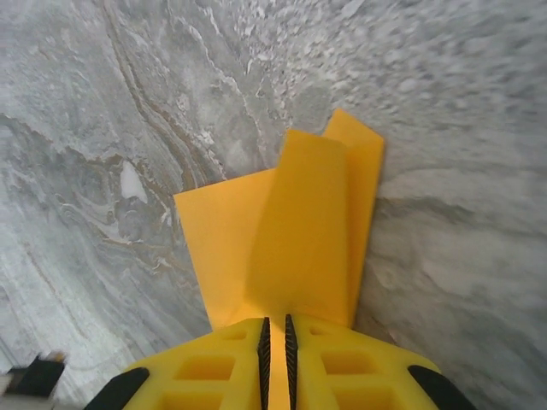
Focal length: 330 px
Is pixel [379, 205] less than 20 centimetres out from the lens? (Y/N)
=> Y
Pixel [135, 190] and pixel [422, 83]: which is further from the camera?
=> pixel [135, 190]
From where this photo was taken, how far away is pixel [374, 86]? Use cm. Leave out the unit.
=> 7.0
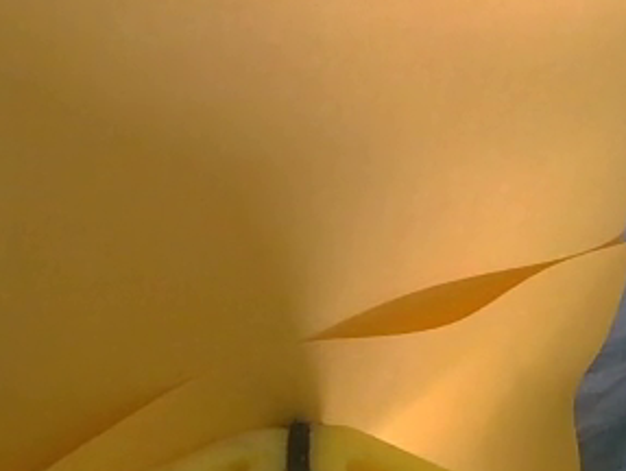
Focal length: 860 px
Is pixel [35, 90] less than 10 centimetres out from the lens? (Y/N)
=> Y
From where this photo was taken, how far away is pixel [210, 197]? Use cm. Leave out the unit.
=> 7.2
